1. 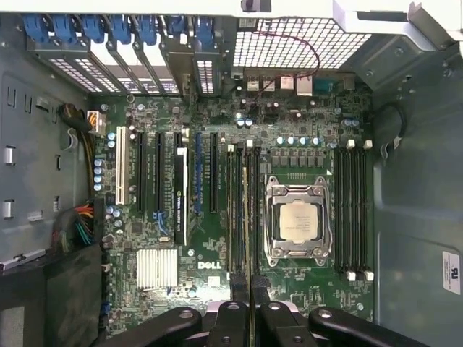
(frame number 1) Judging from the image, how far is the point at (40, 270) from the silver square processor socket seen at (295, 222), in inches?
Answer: 9.6 inches
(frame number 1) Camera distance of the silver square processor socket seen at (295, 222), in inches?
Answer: 12.7 inches
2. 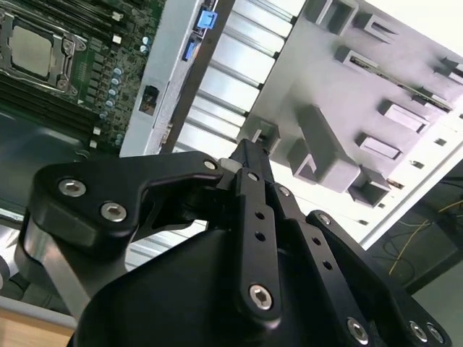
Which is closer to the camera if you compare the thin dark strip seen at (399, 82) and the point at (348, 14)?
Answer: the point at (348, 14)
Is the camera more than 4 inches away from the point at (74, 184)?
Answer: no
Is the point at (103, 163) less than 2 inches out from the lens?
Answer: no
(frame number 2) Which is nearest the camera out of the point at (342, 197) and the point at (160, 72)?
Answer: the point at (160, 72)
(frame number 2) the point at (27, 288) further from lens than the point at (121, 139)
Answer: yes
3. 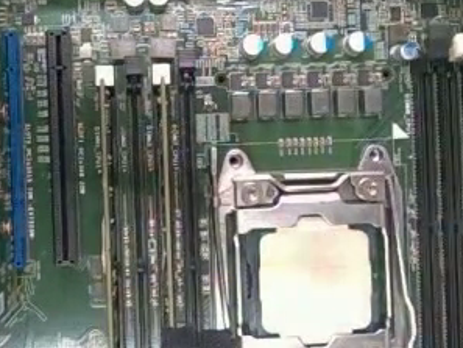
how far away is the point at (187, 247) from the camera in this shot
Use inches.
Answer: 9.7 inches
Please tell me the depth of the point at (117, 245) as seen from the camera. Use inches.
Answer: 9.6 inches
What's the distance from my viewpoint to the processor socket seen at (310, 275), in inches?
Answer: 9.8 inches
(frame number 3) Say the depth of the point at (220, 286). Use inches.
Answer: 9.8 inches
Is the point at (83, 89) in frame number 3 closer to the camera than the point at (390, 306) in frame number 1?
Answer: yes
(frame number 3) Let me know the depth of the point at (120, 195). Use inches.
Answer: 9.5 inches
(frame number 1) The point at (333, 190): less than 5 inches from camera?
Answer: no
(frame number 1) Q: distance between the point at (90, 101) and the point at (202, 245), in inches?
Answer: 8.2 inches
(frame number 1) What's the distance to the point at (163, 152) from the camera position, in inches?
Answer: 12.8 inches
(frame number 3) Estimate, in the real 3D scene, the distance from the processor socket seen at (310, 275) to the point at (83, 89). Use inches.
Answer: 4.5 inches
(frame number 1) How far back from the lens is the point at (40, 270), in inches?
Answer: 8.0 inches
